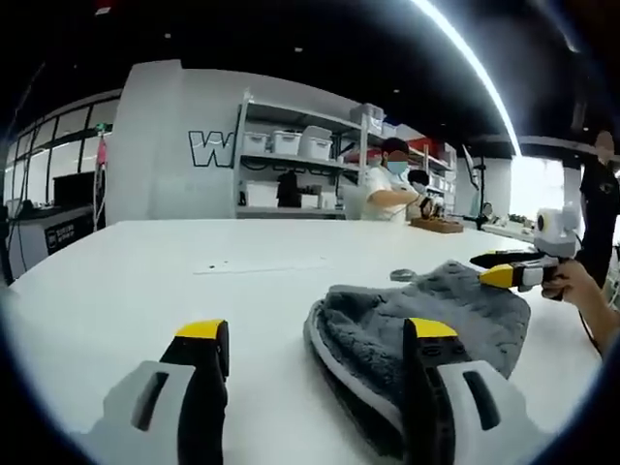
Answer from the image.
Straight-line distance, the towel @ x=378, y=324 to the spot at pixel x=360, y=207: 1.38 metres.
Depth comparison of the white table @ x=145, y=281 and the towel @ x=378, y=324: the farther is the white table.
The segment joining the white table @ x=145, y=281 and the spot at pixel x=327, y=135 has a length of 2.39 metres.
